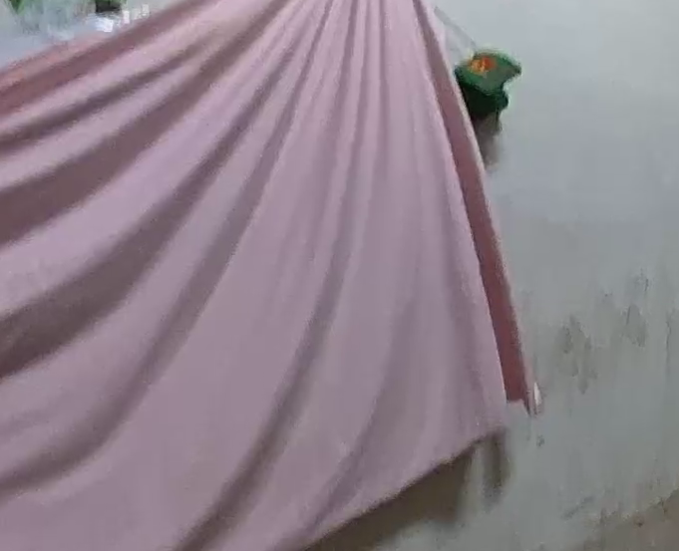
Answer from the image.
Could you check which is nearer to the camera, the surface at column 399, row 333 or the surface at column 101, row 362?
surface at column 101, row 362
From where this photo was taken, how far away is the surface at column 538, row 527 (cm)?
128.2
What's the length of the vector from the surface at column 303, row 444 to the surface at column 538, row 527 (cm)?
67.4
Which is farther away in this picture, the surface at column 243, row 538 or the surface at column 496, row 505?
surface at column 496, row 505
